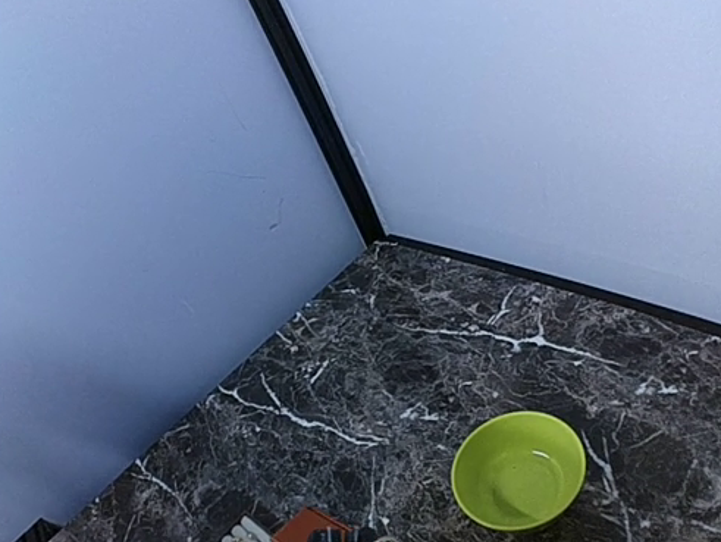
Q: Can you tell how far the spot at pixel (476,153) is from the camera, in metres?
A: 0.605 m
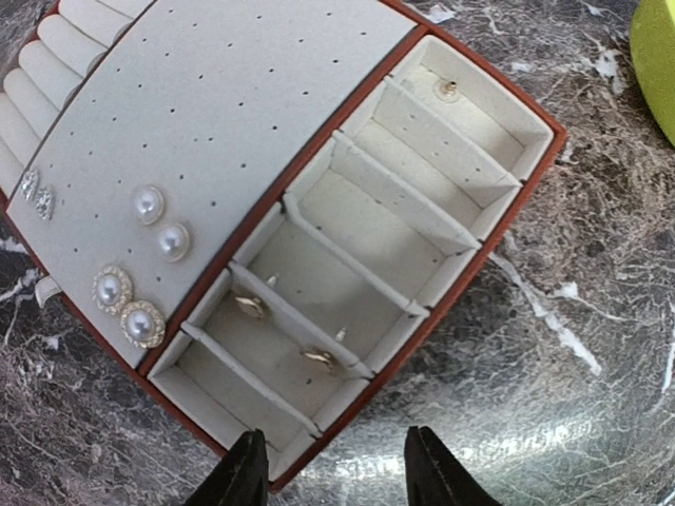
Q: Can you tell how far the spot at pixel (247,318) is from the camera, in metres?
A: 0.122 m
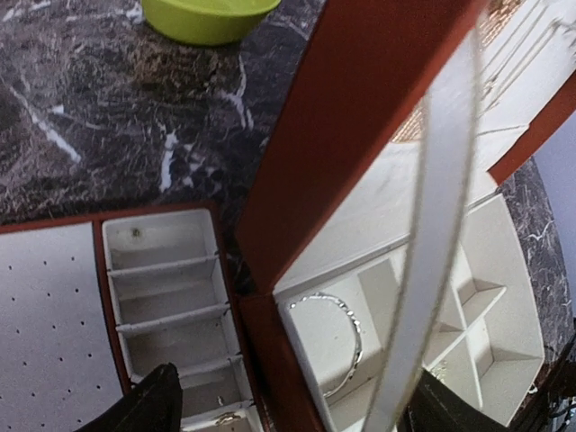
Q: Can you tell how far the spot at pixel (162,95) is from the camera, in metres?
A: 0.183 m
